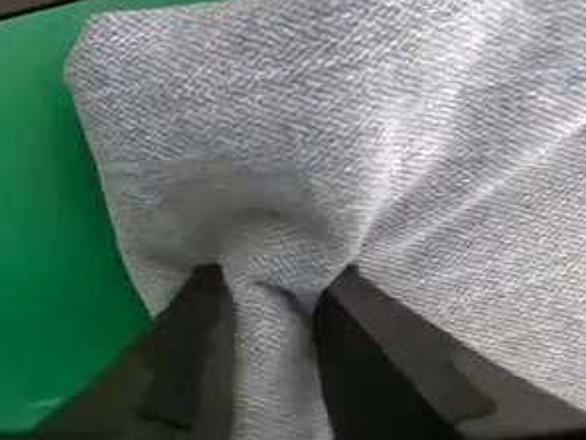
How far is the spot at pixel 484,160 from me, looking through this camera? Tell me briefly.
Somewhere near 111 millimetres.
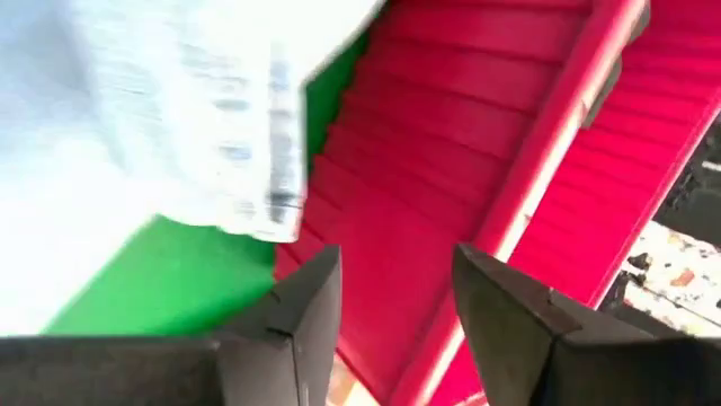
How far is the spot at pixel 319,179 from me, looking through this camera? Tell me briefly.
Somewhere near 341 millimetres.
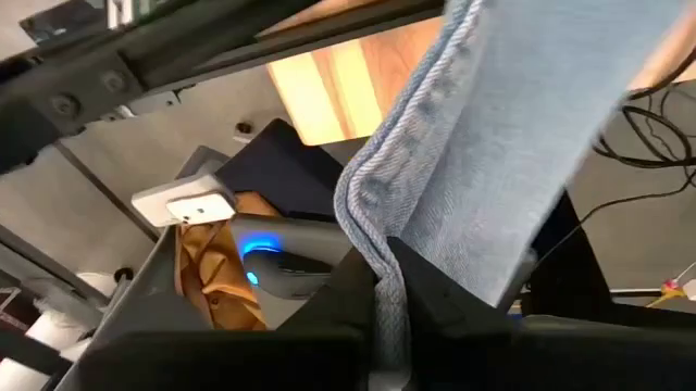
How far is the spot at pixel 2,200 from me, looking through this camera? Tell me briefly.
Somewhere near 2059 millimetres.
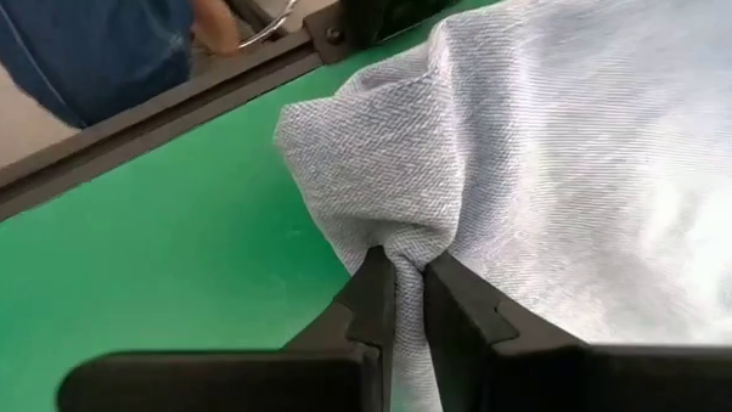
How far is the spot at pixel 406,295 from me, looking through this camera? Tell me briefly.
Somewhere near 97 millimetres.
